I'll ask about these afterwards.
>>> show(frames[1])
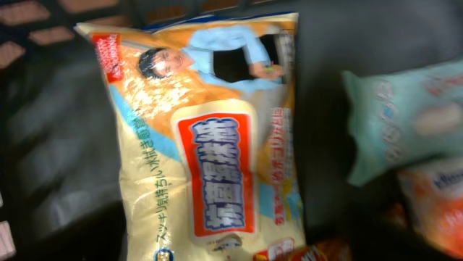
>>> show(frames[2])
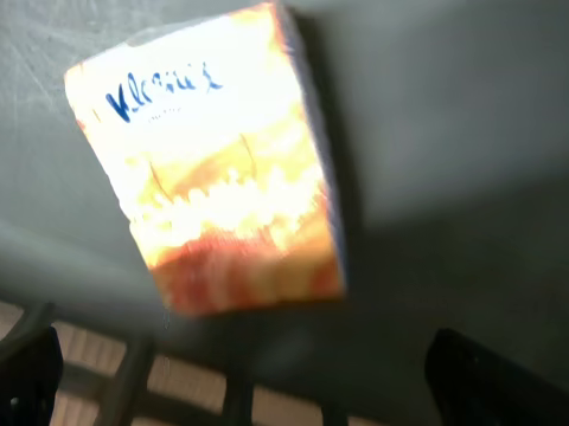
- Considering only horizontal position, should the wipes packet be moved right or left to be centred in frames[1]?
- left
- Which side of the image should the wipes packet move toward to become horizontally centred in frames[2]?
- right
